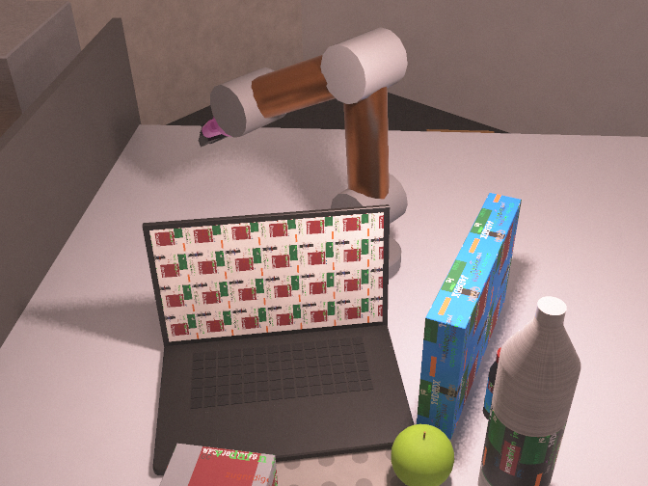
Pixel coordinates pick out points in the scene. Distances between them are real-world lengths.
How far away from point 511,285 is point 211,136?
2.032 feet

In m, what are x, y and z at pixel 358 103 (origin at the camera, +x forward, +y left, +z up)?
(1.102, -0.053, 0.214)

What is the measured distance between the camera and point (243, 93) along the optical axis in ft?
3.832

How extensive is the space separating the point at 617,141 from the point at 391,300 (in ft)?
2.655

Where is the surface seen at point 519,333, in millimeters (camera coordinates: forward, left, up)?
(777, -213, -98)

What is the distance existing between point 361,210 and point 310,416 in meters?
0.302

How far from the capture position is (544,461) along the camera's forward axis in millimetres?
826

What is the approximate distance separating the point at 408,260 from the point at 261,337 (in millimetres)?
330

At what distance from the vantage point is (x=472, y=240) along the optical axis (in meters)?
1.012

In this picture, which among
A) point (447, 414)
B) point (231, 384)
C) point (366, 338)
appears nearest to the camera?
point (447, 414)

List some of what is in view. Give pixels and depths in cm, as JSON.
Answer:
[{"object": "box", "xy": [466, 313], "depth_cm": 88.7}, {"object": "bottle", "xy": [530, 401], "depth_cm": 76.8}, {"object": "laptop", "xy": [276, 334], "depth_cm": 114.6}]

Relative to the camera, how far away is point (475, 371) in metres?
1.072

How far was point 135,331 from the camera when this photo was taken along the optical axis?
3.878ft

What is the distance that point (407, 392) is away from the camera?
1060 mm

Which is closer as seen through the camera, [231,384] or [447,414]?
[447,414]

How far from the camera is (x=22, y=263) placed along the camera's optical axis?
1221 mm

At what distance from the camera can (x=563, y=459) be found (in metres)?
0.956

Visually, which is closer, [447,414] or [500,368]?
[500,368]
